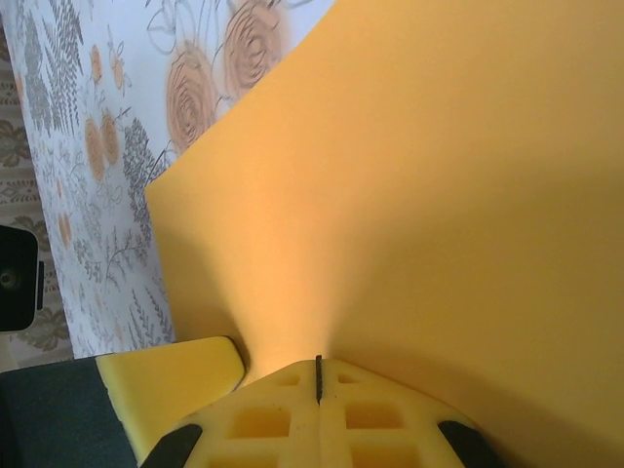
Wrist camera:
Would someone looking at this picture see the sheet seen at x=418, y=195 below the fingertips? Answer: No
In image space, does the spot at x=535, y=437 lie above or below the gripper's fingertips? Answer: Below
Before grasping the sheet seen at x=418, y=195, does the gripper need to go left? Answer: No
